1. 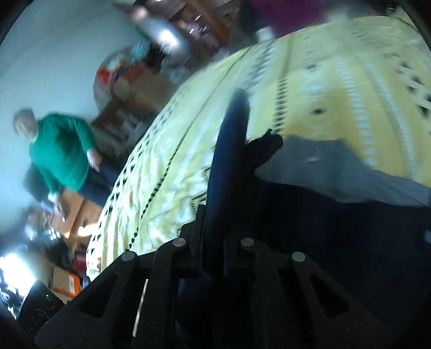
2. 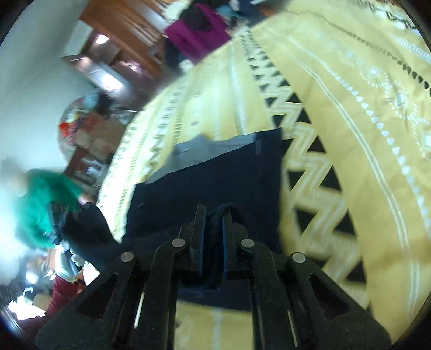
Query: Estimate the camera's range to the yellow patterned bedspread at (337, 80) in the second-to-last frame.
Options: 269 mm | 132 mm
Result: 269 mm
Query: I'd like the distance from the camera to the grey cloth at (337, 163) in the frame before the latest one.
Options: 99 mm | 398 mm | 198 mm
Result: 198 mm
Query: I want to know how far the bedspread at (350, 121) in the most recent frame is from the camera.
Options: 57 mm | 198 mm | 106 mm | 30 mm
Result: 198 mm
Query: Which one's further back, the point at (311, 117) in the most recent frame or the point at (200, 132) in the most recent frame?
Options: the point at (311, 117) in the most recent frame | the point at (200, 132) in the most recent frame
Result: the point at (200, 132) in the most recent frame
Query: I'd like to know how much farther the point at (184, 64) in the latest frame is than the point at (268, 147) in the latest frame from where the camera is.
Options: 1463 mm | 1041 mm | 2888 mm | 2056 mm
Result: 1041 mm
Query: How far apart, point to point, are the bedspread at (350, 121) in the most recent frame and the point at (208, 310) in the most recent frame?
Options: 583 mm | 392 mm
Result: 392 mm
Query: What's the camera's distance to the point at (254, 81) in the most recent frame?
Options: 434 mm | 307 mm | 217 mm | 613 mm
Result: 434 mm
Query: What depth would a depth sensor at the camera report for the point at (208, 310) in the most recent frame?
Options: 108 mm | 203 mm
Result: 203 mm
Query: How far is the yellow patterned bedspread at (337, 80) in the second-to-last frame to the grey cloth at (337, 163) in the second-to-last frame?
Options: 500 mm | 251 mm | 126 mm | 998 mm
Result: 251 mm
